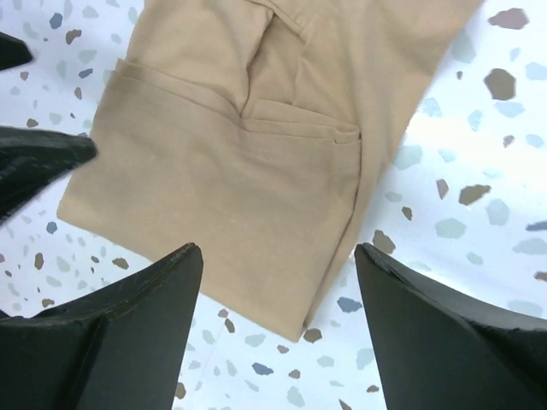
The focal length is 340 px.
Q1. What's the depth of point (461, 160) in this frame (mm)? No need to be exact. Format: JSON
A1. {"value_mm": 223}

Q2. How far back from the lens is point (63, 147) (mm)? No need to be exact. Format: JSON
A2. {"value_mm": 169}

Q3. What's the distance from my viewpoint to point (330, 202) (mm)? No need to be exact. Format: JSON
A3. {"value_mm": 246}

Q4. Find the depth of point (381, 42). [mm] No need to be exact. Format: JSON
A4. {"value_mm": 211}

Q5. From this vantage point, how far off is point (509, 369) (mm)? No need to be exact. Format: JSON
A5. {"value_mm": 54}

